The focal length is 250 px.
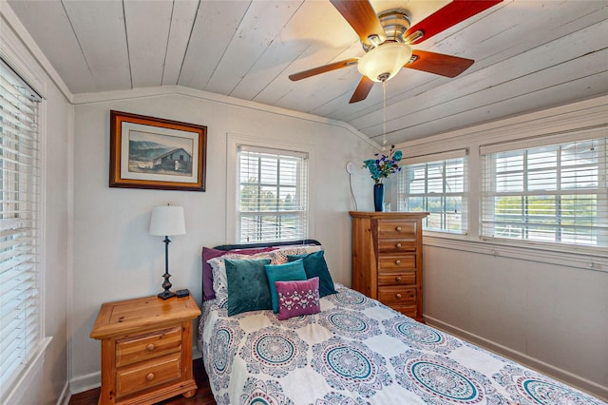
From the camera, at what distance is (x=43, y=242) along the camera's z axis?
143 centimetres

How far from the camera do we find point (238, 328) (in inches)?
64.6

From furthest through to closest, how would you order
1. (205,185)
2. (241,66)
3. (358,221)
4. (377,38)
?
(358,221) > (205,185) > (241,66) > (377,38)

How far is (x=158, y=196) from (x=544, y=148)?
337cm

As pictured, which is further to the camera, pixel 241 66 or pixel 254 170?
pixel 254 170

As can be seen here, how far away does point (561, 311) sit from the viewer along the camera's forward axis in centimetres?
207

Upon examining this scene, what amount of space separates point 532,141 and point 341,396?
102 inches

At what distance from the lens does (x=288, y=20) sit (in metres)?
1.35

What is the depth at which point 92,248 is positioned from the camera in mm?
1924

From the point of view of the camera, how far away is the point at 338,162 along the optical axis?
3092 millimetres

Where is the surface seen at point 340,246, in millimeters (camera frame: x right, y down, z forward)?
(444, 536, 3057)

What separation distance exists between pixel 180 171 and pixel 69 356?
1590mm

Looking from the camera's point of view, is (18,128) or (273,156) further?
(273,156)

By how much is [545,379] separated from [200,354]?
95.1 inches

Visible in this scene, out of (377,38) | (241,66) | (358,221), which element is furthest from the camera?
(358,221)

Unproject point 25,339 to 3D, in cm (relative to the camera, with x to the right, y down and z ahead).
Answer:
(-136, 67, 122)

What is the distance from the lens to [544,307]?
216cm

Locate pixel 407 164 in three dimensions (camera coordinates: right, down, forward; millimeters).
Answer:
(1353, -492, 3305)

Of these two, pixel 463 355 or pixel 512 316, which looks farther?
pixel 512 316

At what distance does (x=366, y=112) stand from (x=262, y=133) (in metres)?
1.18

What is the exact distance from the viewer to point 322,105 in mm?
2596

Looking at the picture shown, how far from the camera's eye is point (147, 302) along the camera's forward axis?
6.47 feet

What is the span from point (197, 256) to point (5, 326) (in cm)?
126
